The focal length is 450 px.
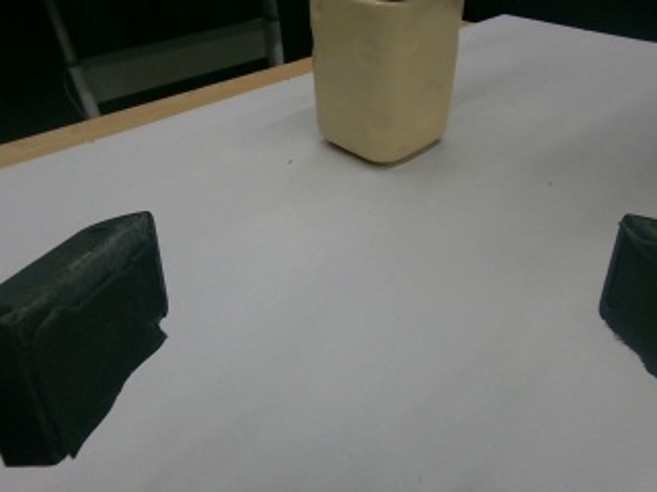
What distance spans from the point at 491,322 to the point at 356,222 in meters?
0.105

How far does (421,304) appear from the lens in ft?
0.736

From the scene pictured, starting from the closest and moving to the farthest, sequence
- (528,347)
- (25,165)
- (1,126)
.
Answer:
1. (528,347)
2. (25,165)
3. (1,126)

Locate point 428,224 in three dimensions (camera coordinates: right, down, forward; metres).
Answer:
(0.062, -0.013, 0.276)

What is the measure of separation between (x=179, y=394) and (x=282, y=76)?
43.6cm

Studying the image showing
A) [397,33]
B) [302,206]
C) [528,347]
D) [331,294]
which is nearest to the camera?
[528,347]

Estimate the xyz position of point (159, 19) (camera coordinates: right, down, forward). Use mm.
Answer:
(-649, -872, 1738)

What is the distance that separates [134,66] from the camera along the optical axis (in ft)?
5.137

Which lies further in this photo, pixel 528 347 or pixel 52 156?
pixel 52 156

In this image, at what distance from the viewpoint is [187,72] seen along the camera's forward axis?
5.539 ft

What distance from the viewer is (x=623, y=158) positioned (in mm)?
326

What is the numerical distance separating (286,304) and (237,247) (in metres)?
0.058

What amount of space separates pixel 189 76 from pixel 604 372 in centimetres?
178.3

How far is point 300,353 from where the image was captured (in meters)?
0.206

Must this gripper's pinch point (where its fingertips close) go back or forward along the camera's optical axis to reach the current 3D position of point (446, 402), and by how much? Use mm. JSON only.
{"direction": "forward", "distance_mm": 75}

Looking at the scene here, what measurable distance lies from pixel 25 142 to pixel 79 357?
0.454m

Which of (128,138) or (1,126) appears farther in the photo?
(1,126)

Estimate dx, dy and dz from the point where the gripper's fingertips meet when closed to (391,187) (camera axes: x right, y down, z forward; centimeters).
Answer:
(3.3, -3.6, 20.1)

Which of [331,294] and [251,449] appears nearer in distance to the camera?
[251,449]

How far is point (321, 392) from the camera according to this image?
7.46 inches

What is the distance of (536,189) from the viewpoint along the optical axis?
0.982 ft

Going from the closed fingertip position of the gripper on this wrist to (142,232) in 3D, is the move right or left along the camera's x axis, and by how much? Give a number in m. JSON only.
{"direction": "left", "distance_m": 0.044}

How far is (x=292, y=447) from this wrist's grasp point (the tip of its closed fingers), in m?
0.107

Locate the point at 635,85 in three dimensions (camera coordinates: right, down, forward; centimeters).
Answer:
(31.2, -16.4, 43.4)

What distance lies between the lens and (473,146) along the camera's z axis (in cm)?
35.1

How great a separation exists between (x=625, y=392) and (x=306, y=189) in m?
0.217

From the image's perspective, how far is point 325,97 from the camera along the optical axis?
32.4 centimetres
